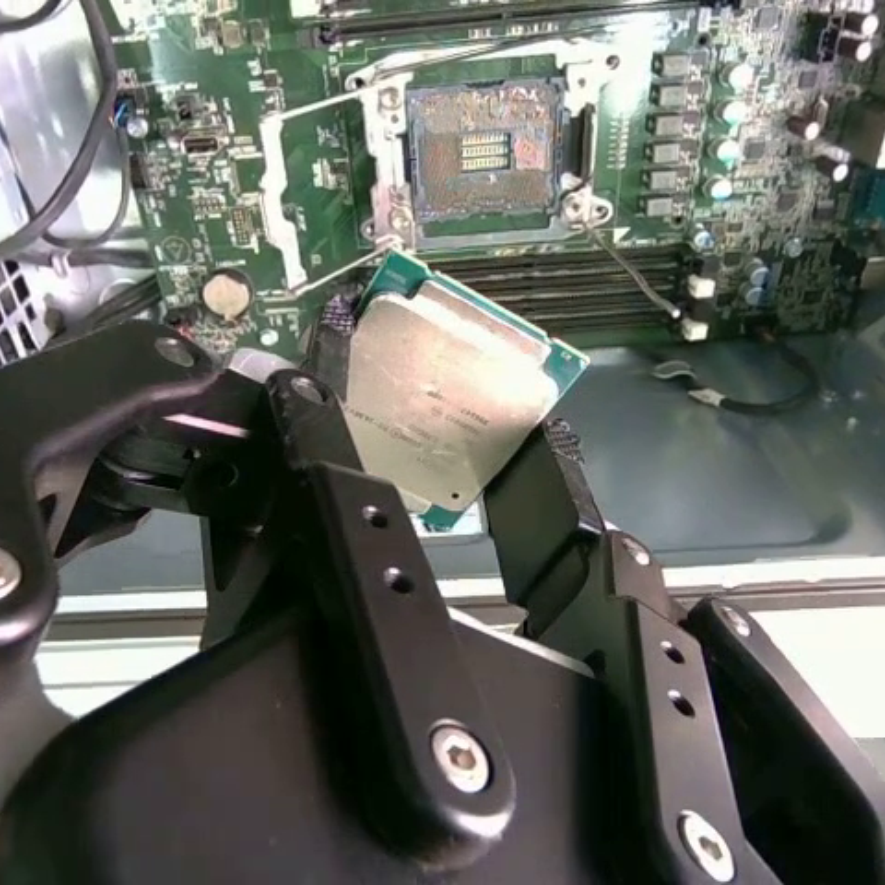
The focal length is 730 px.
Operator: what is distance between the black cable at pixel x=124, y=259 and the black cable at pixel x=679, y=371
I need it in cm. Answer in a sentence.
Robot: The vector from the black cable at pixel x=124, y=259 to the black cable at pixel x=679, y=371 has a length of 25.1 centimeters.
